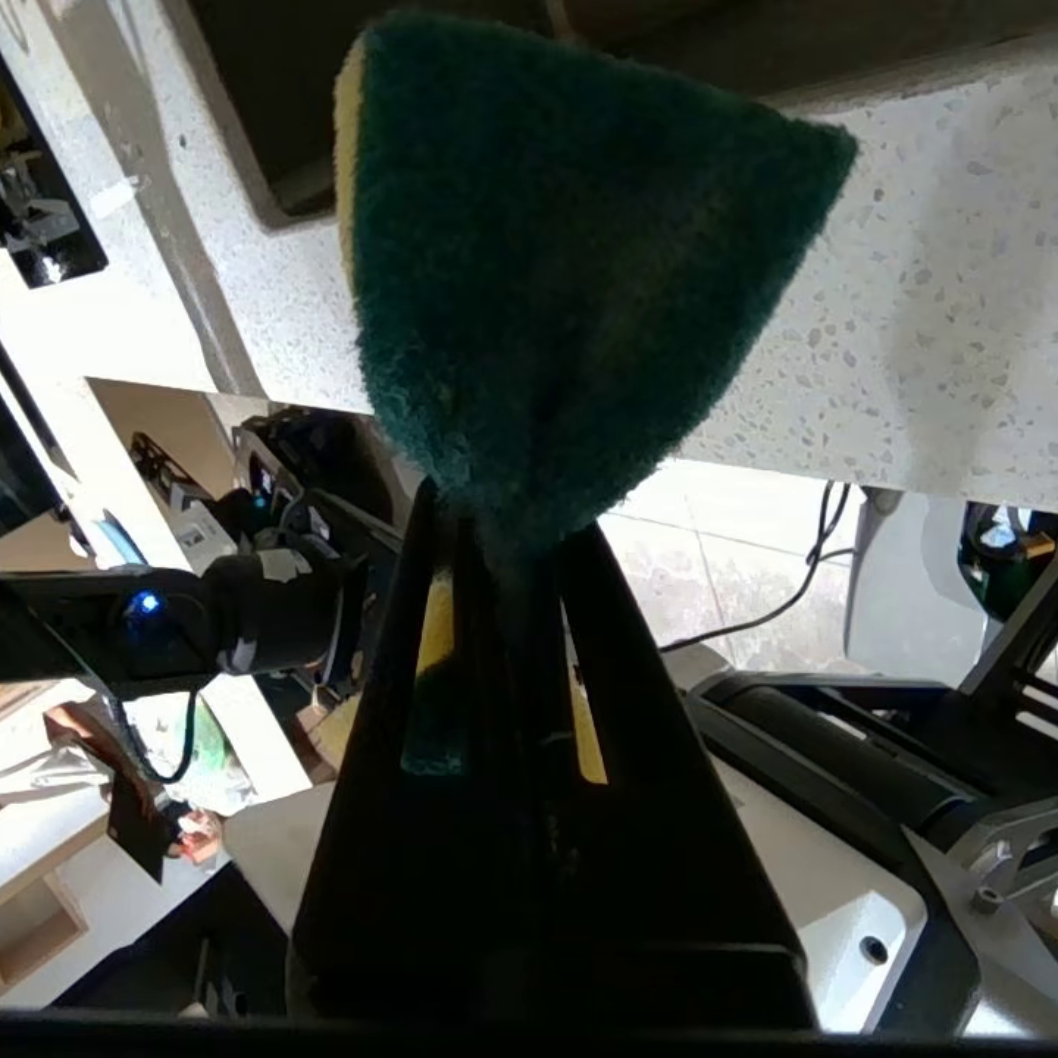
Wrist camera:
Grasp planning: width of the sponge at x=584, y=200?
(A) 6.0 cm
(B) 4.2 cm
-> (B) 4.2 cm
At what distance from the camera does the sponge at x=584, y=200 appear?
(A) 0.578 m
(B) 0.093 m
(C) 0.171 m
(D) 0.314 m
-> (B) 0.093 m
